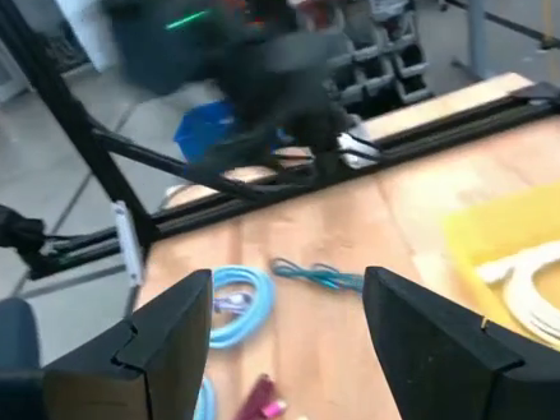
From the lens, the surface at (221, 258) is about 67 centimetres away.
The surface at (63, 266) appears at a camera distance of 79 centimetres.
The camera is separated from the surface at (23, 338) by 114 centimetres.
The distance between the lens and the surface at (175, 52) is 27 centimetres.
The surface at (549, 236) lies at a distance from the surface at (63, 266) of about 80 centimetres.
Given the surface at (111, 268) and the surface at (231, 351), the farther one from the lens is the surface at (111, 268).
